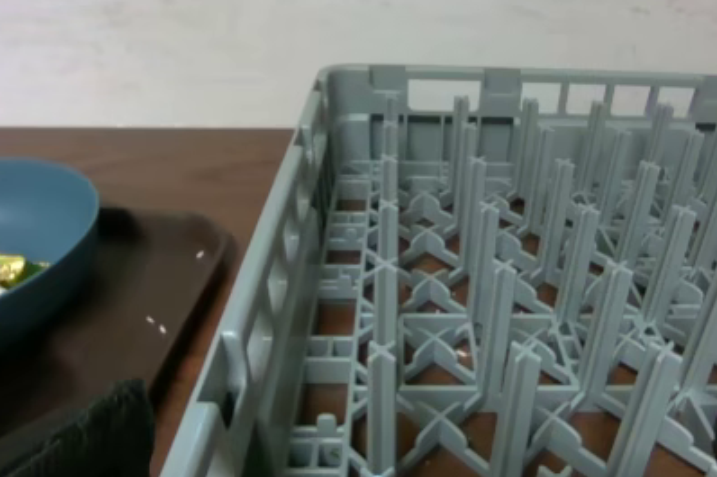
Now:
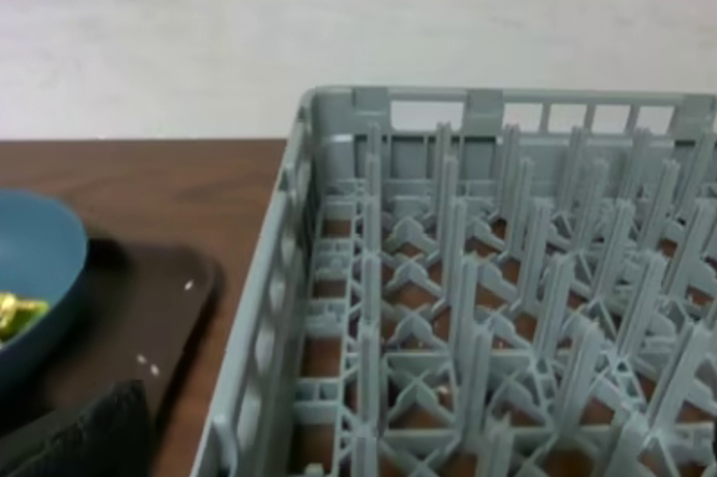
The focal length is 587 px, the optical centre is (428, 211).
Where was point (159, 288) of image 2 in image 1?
[169, 257]
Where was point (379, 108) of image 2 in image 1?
[395, 87]
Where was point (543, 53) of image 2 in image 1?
[559, 41]
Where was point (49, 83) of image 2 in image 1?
[68, 69]
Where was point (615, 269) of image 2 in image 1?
[637, 242]
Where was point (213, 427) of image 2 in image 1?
[222, 341]
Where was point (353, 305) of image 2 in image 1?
[368, 270]
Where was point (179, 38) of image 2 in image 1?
[197, 24]
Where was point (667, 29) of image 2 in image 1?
[684, 18]
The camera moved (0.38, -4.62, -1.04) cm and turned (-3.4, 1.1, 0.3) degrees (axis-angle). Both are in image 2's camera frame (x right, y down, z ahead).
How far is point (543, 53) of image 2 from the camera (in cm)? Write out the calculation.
Same point in image 1: (559, 41)
Lens distortion: small
With the camera's turn undone = (559, 41) rotated by (3.4, -1.1, -0.3) degrees = (549, 3)
Shift in y = 3 − 53 = -50 px
Pixels from centre = 3 − 211 = -208 px
Depth = (focal length × move down − pixels from centre × move ahead) / shift = (587 × (-4.62) − (-208) × (-1.04)) / (-50) = (-2711.94 − 216.32) / (-50) = -2928.26 / (-50) = 58.6 cm
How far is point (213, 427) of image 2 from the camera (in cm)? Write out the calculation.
Same point in image 1: (222, 341)
Lens distortion: small
With the camera's turn undone = (222, 341) rotated by (3.4, -1.1, -0.3) degrees = (212, 307)
Shift in y = 307 − 427 = -120 px
Pixels from centre = 307 − 211 = 96 px
Depth = (focal length × move down − pixels from centre × move ahead) / shift = (587 × (-4.62) − 96 × (-1.04)) / (-120) = (-2711.94 − (-99.84)) / (-120) = -2612.1 / (-120) = 21.8 cm
